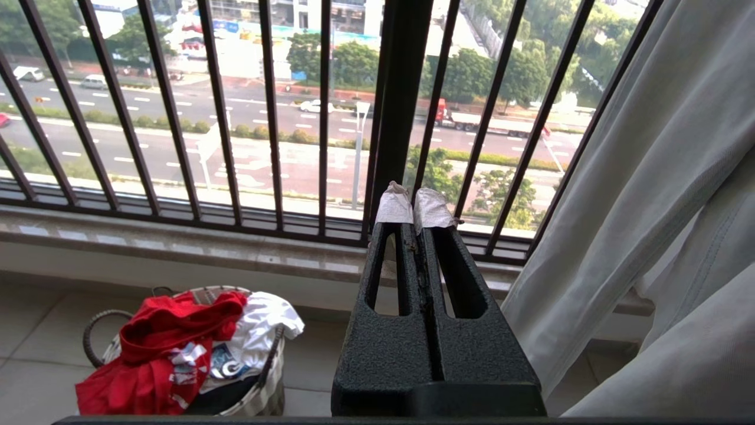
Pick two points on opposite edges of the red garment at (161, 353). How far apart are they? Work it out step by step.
Real size ≈ 20.3 cm
Opposite edges: (125, 325), (200, 385)
Size in pixels = sqrt((200 - 125)^2 + (385 - 325)^2) = 96 px
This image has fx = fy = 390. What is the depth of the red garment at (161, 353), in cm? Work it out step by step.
Depth = focal length * real size / size in pixels = 390 * 20.3 / 96 = 82.5 cm
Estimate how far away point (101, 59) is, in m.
0.886
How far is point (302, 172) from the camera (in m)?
1.089
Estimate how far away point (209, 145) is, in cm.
104.5
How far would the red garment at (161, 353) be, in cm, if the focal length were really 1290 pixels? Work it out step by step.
Depth = focal length * real size / size in pixels = 1290 * 20.3 / 96 = 272.8 cm
